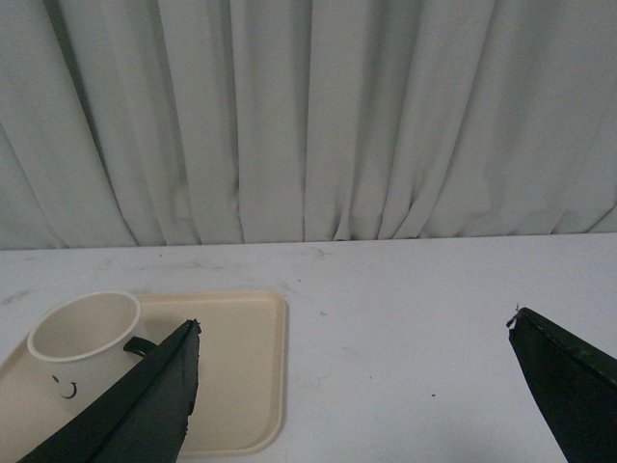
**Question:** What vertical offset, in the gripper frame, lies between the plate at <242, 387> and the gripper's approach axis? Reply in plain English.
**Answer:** Roughly 263 mm down.

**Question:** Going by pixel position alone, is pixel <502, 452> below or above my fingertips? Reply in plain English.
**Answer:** Pixel <502, 452> appears below the fingertips in the photo.

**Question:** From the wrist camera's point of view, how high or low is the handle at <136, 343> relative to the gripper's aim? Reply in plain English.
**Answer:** Offset is 184 mm down.

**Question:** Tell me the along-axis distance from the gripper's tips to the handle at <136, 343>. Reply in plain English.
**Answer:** About 170 mm, forward only.

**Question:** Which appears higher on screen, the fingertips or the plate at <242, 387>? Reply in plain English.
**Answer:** In the photo, the fingertips appear higher than the plate at <242, 387>.

